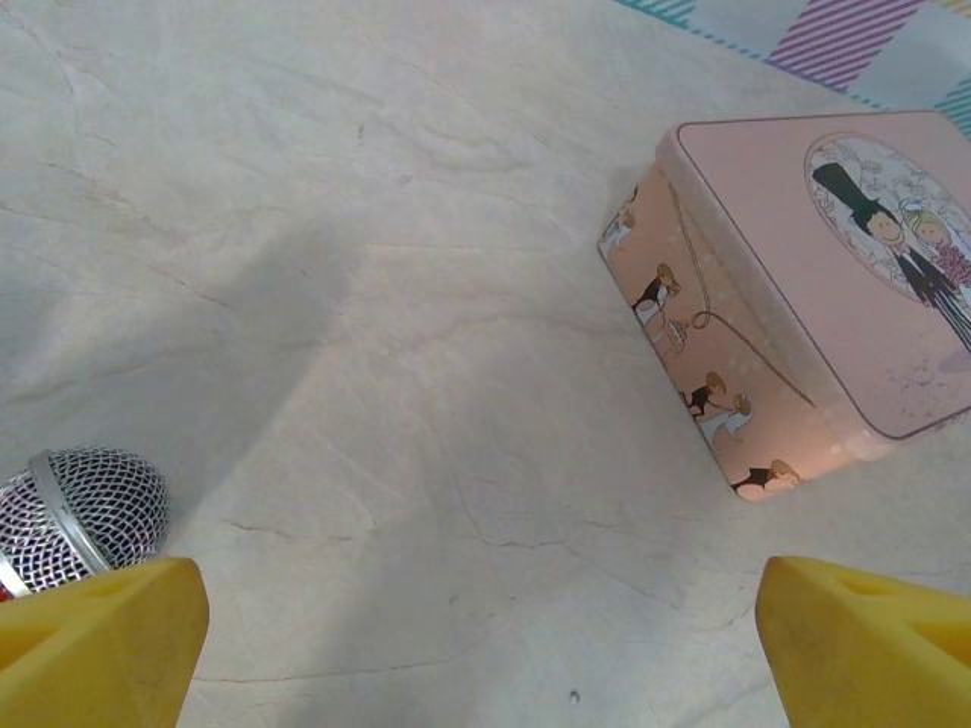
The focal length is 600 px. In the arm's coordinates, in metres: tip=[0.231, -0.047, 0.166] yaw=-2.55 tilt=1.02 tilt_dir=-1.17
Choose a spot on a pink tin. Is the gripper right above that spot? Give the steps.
Pink tin: pixel (820, 290)
Going straight down, the gripper lands at: (355, 666)
Gap right in the image ≈ 0.177 m
Gap up in the image ≈ 0.145 m
Image right, in the arm's axes = (cos(yaw), sin(yaw)) = (cos(-2.55), sin(-2.55)) = (-0.830, -0.558)
Image up, in the arm's axes = (-sin(yaw), cos(yaw)) = (0.558, -0.830)
Move = gap right × image right + gap up × image up = 0.177 × (-0.830, -0.558) + 0.145 × (0.558, -0.830) = (-0.066, -0.219) m
New position = tip + move = (0.231, -0.047) + (-0.066, -0.219) = (0.165, -0.266) m
Length of the move = √((-0.066)² + (-0.219)²) = 0.229 m
Lined up (within 0.02 m)? 0.229 ≥ 0.02, so no
